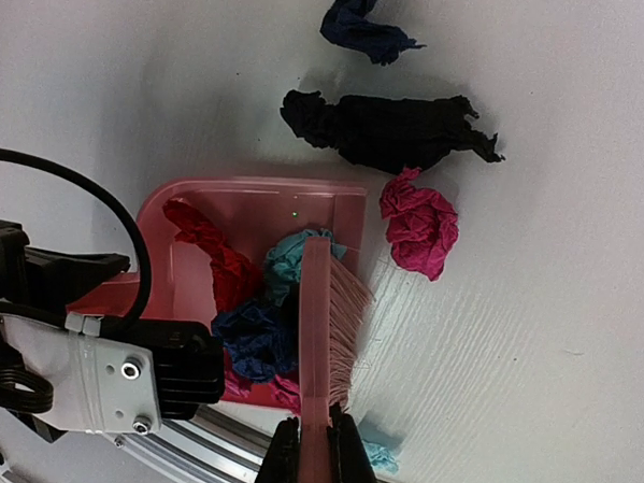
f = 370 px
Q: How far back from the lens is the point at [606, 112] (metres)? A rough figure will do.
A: 0.15
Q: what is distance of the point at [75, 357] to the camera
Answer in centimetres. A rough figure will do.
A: 11
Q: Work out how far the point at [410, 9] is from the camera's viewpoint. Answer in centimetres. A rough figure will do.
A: 16
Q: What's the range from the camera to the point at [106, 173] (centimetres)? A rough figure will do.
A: 22
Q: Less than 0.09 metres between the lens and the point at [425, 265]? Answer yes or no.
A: No
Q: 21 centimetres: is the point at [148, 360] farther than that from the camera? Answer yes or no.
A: No
